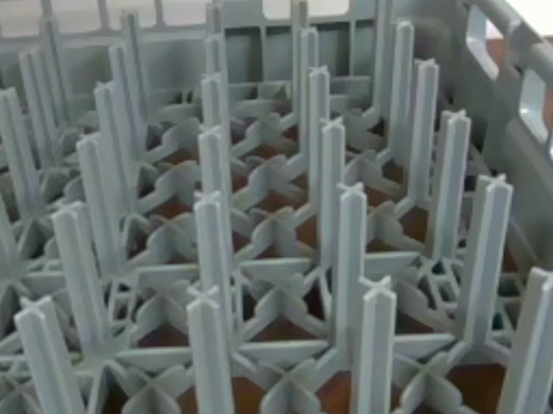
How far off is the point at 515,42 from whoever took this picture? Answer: ~37.1 cm
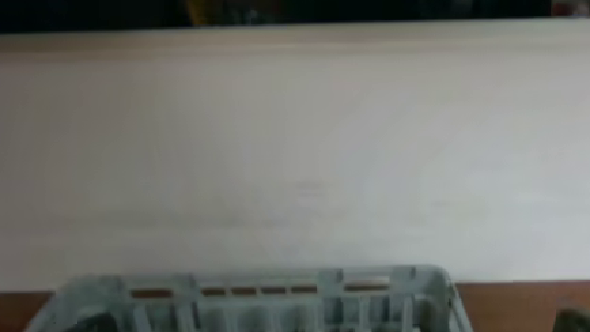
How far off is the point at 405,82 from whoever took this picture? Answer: ~56.1 cm
